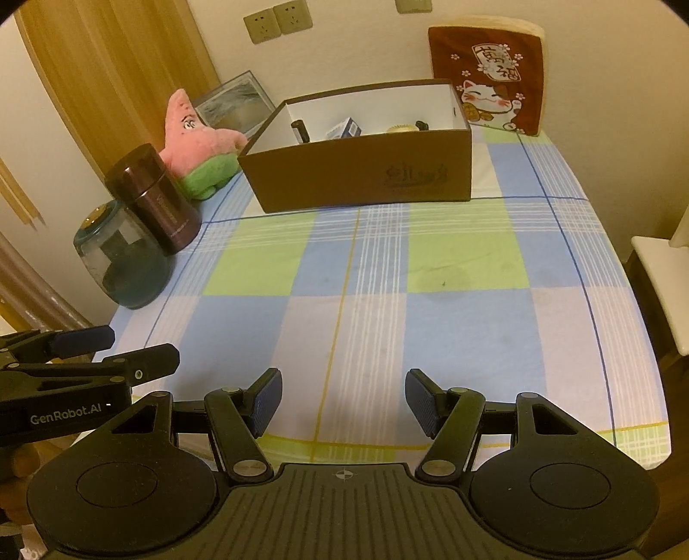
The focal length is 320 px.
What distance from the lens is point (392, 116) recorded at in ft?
1.892

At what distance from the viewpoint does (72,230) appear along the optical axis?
0.720 meters

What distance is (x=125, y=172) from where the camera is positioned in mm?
411

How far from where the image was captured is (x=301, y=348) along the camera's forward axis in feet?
1.181

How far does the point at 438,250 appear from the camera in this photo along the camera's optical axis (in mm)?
403

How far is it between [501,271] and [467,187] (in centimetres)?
14.6

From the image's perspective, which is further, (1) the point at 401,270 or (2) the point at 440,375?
(1) the point at 401,270

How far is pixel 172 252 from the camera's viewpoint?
0.541m

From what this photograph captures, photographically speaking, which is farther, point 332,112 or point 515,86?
point 332,112

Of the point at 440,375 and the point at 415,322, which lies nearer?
the point at 440,375

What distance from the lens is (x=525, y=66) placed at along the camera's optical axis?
404mm

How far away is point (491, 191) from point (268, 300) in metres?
0.375

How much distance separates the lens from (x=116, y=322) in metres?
0.471

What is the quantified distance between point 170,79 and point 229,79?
23.0 cm

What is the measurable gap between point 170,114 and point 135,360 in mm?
638

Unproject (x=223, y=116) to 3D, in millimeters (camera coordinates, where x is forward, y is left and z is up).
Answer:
(687, 304, 465)

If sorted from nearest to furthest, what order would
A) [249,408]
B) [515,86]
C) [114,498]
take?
[114,498] < [249,408] < [515,86]

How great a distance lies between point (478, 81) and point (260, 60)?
22.52 inches

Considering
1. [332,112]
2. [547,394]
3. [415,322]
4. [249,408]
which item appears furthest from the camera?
[332,112]

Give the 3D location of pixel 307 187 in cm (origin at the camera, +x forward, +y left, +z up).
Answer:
(47.8, 5.6, 17.3)

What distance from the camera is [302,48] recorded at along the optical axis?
0.650m

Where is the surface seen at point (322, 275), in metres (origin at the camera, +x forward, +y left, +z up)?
(0.421, 0.027, 0.030)

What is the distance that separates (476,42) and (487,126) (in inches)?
7.46
